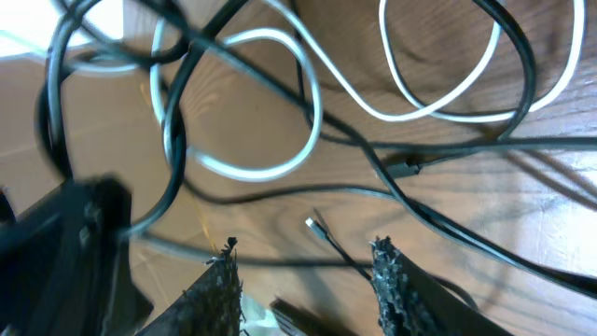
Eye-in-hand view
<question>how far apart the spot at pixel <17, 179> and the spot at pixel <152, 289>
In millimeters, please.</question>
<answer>424</answer>
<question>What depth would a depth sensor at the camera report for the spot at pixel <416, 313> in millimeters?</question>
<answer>60</answer>
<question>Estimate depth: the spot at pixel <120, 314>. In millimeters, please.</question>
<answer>135</answer>
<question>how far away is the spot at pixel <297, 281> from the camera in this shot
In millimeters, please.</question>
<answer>486</answer>
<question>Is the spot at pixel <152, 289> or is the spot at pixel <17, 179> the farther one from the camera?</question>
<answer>spot at pixel <152, 289></answer>
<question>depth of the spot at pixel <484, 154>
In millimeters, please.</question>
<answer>173</answer>
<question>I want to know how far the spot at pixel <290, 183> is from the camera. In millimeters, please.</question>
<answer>375</answer>
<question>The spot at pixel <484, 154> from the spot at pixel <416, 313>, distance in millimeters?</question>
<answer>145</answer>
